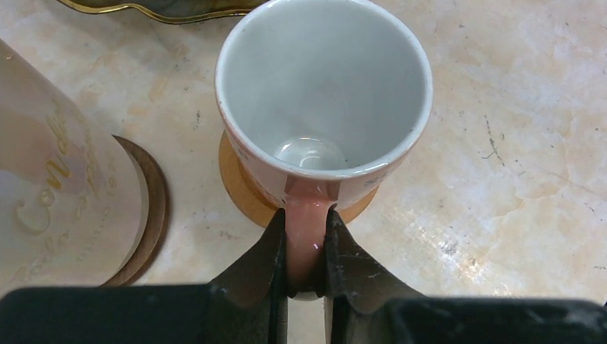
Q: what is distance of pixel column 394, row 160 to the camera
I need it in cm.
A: Close to 10.9 cm.
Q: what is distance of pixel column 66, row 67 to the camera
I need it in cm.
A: Close to 22.5 cm.
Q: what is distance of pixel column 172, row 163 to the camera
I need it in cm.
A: Close to 20.9 cm.
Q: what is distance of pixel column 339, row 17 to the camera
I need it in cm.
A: Close to 13.3 cm.
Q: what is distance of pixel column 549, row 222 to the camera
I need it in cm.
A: Close to 20.4 cm.
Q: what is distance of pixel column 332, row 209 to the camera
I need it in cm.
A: Close to 12.8 cm.
